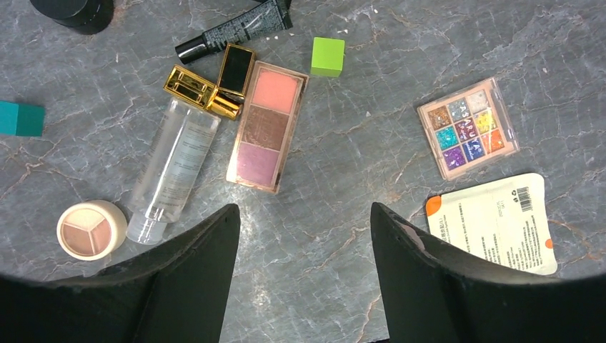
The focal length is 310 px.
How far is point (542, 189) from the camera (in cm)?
28.7
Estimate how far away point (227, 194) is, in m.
0.274
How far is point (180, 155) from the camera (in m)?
0.232
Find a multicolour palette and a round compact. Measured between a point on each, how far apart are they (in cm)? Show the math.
Multicolour palette: at (466, 121), depth ~ 26.9 cm
Round compact: at (91, 225), depth ~ 25.6 cm
Offset across the image ~ 33.2 cm
Depth offset = 26.9 - 25.6 = 1.3 cm
Distance = sqrt(offset across the image**2 + depth offset**2) = sqrt(33.2**2 + 1.3**2) = 33.2 cm
